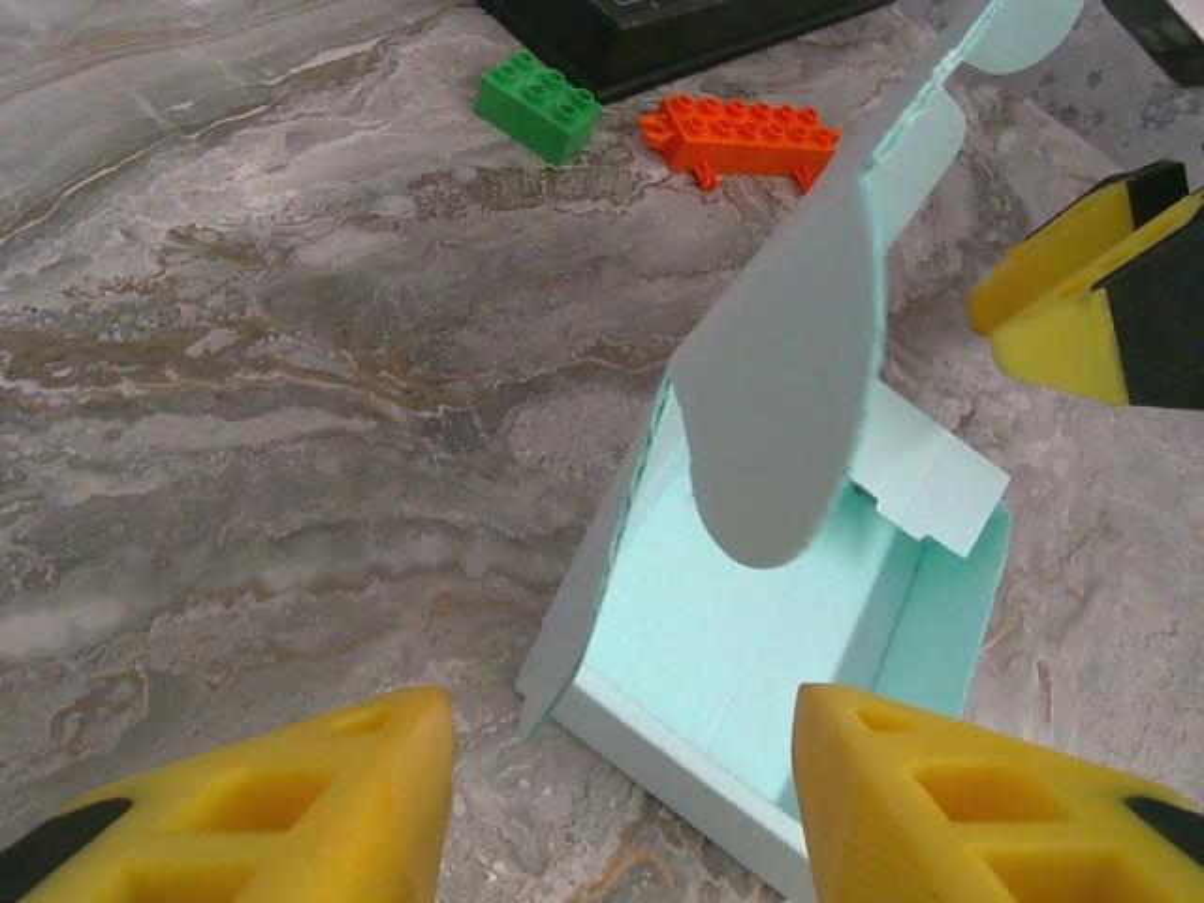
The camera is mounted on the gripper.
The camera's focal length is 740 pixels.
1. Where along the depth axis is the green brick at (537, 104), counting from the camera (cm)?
32.5
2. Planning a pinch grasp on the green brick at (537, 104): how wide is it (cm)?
3.5
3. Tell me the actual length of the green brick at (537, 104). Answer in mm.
55
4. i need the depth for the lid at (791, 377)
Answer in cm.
7.6
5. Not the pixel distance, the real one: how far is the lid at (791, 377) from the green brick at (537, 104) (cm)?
29.3
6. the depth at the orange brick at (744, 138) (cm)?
36.8
